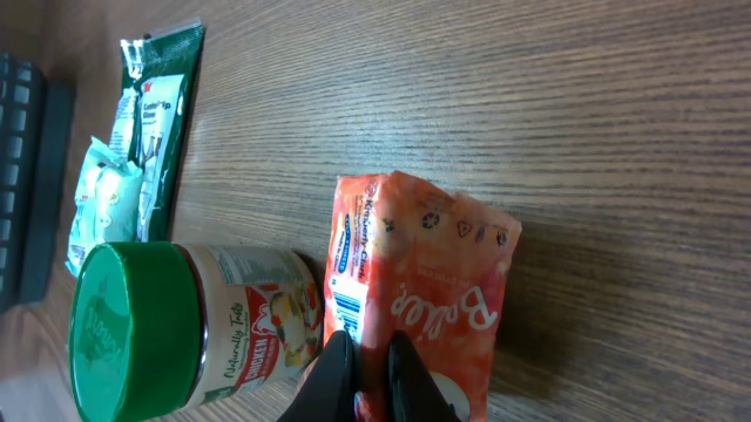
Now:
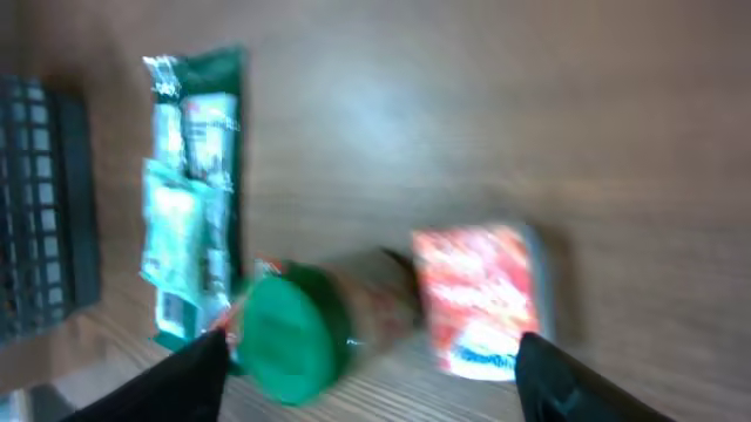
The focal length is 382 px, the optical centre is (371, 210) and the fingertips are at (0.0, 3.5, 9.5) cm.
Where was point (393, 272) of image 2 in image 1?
[292, 271]
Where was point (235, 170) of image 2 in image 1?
[173, 155]
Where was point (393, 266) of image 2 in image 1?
[296, 266]
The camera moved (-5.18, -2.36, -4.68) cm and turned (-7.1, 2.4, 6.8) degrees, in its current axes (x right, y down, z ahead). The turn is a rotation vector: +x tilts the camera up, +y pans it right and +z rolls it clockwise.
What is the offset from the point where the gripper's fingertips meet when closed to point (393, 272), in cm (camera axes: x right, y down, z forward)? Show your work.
In image 1: (292, 271)
Lens distortion: small
Without the rotation = (292, 271) rotated by (7.1, -2.4, -6.8) degrees = (281, 233)
Parallax in x = 281 − 393 = -112 px
Pixels from centre = 281 − 371 = -90 px
Depth = (focal length × move right − pixels from centre × move ahead) / parallax = (382 × (-5.18) − (-90) × (-4.68)) / (-112) = (-1978.76 − 421.2) / (-112) = -2399.96 / (-112) = 21.4 cm
Right of the camera = (x − centre x) × depth / focal length = (393 − 371) × 21.4 / 382 = 1.2 cm
Down from the camera = (y − centre y) × depth / focal length = (272 − 210) × 21.4 / 382 = 3.5 cm
Offset = (right, down, depth) − fingertips = (1.2, 3.5, 21.4) − (0.0, 3.5, 9.5) = (1.2, 0.0, 11.9) cm
If I closed now, would that point be between the fingertips? no
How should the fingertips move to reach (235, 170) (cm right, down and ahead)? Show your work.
In image 1: (173, 155)
Lens distortion: small
Without the rotation = (173, 155) rotated by (7.1, -2.4, -6.8) degrees = (139, 130)
Parallax in x = 139 − 235 = -96 px
Pixels from centre = 139 − 371 = -232 px
Depth = (focal length × move right − pixels from centre × move ahead) / parallax = (382 × (-5.18) − (-232) × (-4.68)) / (-96) = (-1978.76 − 1085.76) / (-96) = -3064.52 / (-96) = 31.9 cm
Right of the camera = (x − centre x) × depth / focal length = (235 − 371) × 31.9 / 382 = -11.4 cm
Down from the camera = (y − centre y) × depth / focal length = (170 − 210) × 31.9 / 382 = -3.3 cm
Offset = (right, down, depth) − fingertips = (-11.4, -3.3, 31.9) − (0.0, 3.5, 9.5) = (-11.4, -6.8, 22.4) cm
If I closed now, would that point be between the fingertips? no
